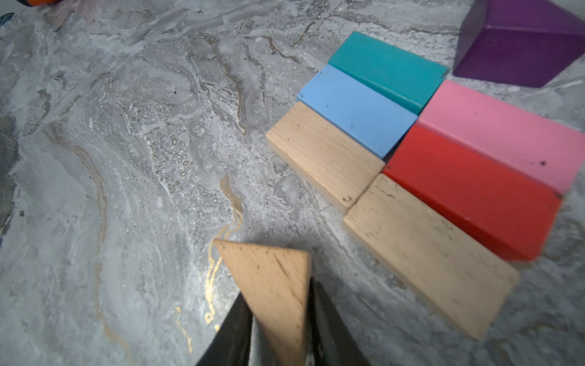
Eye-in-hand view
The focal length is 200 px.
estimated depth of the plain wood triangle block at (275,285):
3.1 inches
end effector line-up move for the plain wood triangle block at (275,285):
Left by 0.1 inches, up by 0.7 inches
